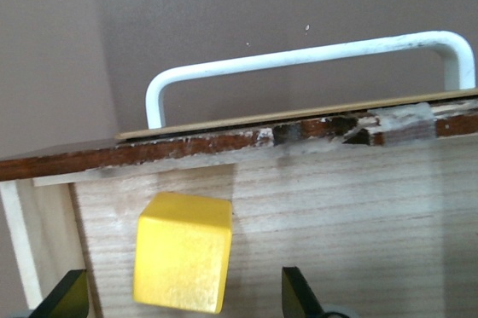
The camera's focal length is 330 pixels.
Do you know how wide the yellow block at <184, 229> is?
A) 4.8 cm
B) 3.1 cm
A) 4.8 cm
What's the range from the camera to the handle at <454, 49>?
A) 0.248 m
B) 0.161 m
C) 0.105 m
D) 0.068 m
B) 0.161 m
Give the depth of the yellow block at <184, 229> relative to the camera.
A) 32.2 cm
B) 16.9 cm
B) 16.9 cm
